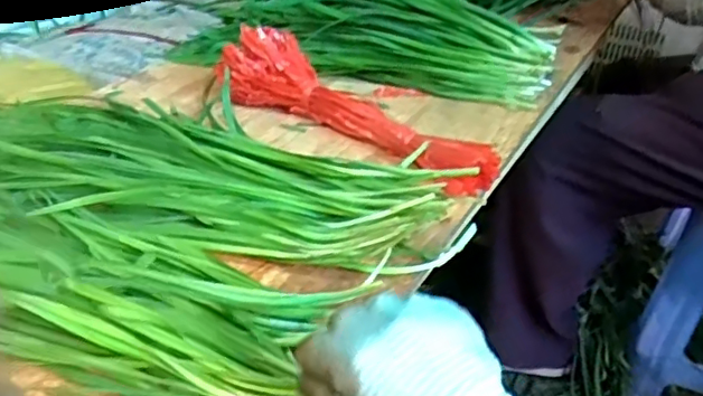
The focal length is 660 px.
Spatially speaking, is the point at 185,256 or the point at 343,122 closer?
the point at 185,256

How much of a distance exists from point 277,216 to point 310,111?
22.1 cm

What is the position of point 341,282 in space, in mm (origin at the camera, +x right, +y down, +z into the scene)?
(-7, 62, 488)

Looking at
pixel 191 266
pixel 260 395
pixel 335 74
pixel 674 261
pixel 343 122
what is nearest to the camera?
pixel 260 395

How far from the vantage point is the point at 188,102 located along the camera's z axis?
750 millimetres

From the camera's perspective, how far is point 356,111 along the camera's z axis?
662mm

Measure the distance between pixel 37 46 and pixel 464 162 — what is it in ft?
4.359

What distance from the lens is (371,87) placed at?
784 millimetres

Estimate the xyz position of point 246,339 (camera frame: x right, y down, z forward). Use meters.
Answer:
(-0.063, 0.086, 0.401)

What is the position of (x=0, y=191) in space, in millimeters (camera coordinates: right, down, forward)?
(-279, -5, 528)

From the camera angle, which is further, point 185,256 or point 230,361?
point 185,256

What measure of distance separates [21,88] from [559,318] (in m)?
1.120

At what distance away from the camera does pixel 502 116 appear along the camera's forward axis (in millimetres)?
741

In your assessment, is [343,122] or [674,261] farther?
[674,261]

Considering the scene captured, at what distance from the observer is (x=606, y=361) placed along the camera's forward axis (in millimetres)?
1223

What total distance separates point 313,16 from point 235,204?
42.0 centimetres

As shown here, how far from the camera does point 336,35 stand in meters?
0.815

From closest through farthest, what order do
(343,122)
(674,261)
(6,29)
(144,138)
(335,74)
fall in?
(144,138) < (343,122) < (335,74) < (674,261) < (6,29)

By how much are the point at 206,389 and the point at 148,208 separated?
0.184 meters

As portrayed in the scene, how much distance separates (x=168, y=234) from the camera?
0.496 m

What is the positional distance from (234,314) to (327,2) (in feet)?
1.762

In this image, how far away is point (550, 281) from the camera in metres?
1.165

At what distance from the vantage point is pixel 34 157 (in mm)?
553
